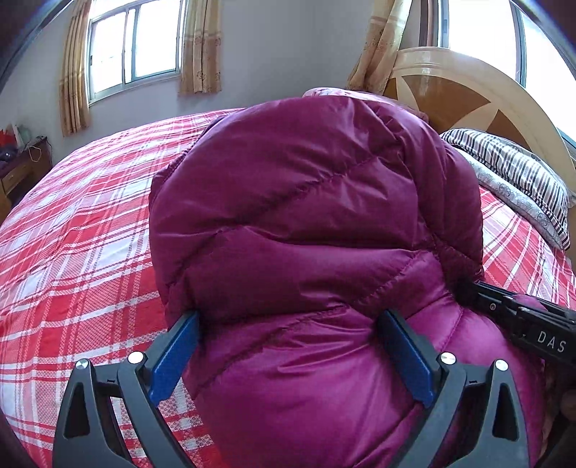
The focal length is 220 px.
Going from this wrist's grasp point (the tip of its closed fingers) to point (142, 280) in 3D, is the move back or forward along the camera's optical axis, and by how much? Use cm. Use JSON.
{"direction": "forward", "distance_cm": 3.4}

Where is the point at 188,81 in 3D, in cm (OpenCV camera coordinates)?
(-82.7, -136.2, 129.7)

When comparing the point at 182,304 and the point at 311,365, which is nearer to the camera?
the point at 311,365

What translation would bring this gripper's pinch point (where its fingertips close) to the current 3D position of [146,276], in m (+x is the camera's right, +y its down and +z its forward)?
(-0.128, -0.010, 0.039)

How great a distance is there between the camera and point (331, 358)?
0.081 metres

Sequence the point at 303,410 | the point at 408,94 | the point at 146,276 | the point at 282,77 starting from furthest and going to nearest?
1. the point at 282,77
2. the point at 408,94
3. the point at 146,276
4. the point at 303,410

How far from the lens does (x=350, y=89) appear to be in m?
1.122

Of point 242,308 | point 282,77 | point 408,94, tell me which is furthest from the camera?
point 282,77

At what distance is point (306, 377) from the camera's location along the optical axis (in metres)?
0.075

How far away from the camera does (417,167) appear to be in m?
0.107

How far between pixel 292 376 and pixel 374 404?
37 millimetres

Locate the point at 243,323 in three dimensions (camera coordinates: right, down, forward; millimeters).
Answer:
(-20, 33, 92)

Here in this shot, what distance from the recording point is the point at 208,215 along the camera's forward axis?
0.093m

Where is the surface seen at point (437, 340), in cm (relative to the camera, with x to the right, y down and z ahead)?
(7.8, 4.9, 9.1)

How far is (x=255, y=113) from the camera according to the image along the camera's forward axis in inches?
3.83

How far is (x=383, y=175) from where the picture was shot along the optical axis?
10.1 centimetres

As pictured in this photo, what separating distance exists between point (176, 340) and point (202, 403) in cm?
3.4

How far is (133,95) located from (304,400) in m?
2.224

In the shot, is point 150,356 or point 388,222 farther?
point 388,222

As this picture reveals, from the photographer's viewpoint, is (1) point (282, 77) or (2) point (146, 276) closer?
(2) point (146, 276)

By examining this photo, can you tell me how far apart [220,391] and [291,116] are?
13.0cm

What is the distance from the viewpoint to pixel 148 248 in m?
0.195

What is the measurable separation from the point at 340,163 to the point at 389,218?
0.036 metres

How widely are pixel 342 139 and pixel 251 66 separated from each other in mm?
2057

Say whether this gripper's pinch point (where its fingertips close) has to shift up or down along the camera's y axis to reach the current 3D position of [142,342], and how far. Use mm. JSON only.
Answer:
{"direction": "down", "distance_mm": 33}

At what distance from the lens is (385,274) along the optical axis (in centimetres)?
9.8

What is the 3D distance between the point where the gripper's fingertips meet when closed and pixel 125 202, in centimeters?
29.8
